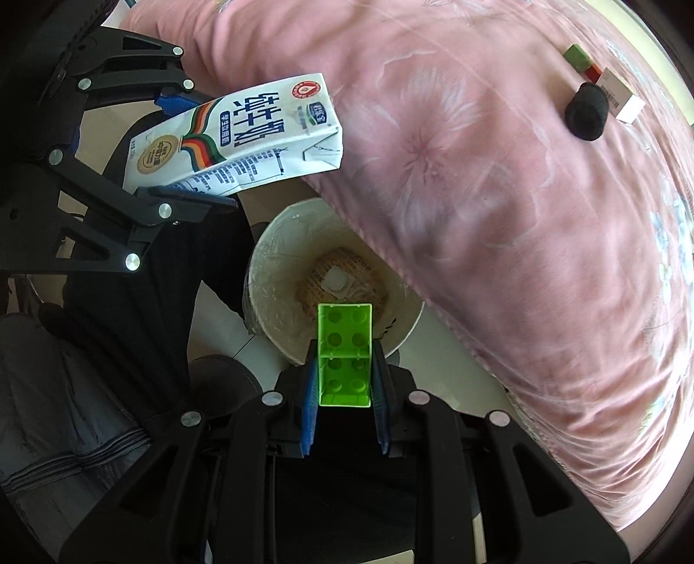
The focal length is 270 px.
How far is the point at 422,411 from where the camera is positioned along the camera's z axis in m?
0.069

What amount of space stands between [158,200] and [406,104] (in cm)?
13.5

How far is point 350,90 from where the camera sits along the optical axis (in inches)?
5.17

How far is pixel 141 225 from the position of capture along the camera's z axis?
0.274 ft

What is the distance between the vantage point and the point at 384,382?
85mm

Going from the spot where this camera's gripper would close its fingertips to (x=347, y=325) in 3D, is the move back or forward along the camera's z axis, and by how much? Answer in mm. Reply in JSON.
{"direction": "back", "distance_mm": 21}

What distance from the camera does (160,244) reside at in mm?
242

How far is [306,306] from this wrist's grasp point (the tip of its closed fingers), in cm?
46.4

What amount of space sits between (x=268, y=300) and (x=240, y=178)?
0.290 m

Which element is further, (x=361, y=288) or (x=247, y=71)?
(x=361, y=288)

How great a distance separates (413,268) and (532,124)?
148 mm

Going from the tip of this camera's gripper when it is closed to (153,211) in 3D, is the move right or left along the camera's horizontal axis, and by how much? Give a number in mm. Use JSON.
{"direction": "left", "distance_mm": 80}

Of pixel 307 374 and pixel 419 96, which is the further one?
pixel 419 96

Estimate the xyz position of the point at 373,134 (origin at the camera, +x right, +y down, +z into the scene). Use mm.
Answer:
(18, -90, 141)

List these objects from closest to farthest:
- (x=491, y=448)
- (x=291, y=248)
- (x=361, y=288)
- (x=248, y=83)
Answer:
(x=491, y=448), (x=248, y=83), (x=291, y=248), (x=361, y=288)

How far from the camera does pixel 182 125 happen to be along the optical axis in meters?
0.095

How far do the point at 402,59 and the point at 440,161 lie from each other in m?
0.068

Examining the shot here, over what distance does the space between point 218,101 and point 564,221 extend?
0.189m

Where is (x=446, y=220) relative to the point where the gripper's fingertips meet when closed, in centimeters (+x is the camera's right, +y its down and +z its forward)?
(6.0, -7.5, 1.8)

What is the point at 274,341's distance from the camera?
0.337 meters

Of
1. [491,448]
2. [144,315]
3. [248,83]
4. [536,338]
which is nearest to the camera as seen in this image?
[491,448]

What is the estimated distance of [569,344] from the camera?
0.399 ft

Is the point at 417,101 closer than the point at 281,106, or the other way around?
the point at 281,106

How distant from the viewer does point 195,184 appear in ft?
0.340

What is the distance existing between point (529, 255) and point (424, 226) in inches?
2.75

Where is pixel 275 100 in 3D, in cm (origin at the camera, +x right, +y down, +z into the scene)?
(-3.2, -8.5, 9.8)

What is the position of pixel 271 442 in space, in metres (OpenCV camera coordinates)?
(-0.020, 0.044, 0.063)
